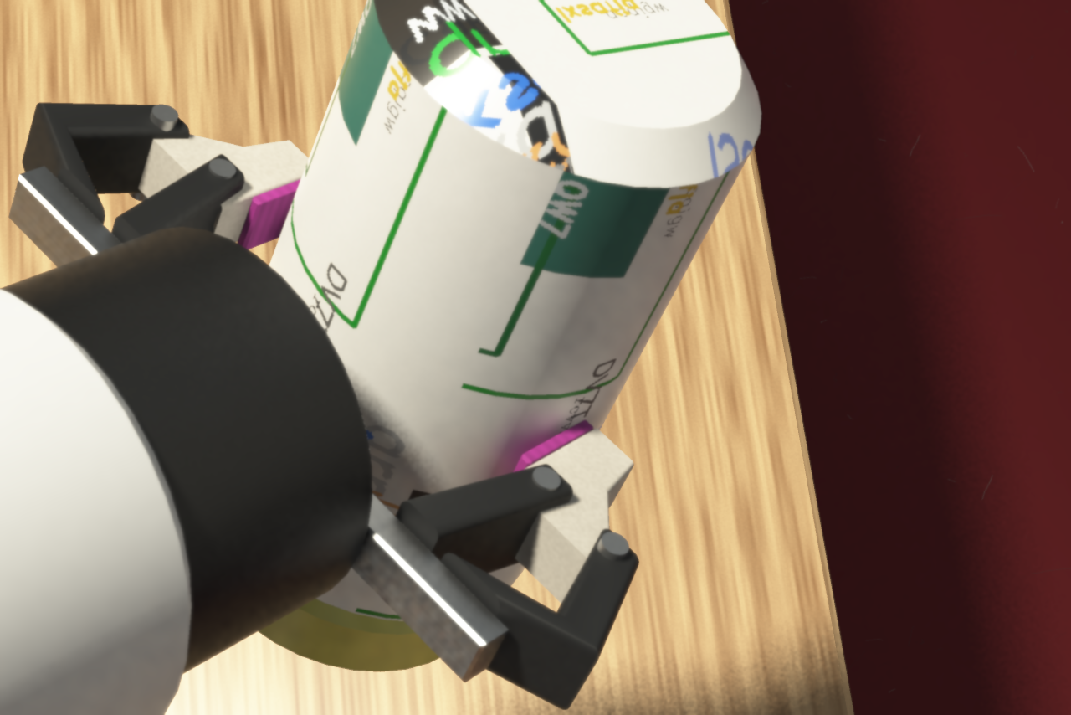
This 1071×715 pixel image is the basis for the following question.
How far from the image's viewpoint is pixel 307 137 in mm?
642

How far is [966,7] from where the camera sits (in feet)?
4.581

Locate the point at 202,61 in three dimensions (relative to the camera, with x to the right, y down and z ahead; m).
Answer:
(-0.103, -0.091, 0.654)

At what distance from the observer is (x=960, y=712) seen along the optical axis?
120.5cm

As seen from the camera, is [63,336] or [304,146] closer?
[63,336]

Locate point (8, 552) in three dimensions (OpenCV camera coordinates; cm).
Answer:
(-6.3, 2.3, 25.4)

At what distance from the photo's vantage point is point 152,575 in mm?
270

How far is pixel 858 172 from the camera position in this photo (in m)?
1.349

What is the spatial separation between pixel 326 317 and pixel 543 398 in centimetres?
3.6

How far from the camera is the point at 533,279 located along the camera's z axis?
0.313 m

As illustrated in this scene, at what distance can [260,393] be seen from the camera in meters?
0.291

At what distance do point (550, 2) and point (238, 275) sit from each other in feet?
0.208

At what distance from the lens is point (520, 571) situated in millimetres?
381

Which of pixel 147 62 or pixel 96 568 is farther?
pixel 147 62

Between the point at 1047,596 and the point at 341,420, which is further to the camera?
the point at 1047,596

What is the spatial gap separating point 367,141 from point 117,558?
8.0 centimetres

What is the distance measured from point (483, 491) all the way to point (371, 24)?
7.2 cm

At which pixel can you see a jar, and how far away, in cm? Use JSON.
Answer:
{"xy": [500, 239], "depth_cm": 30.9}
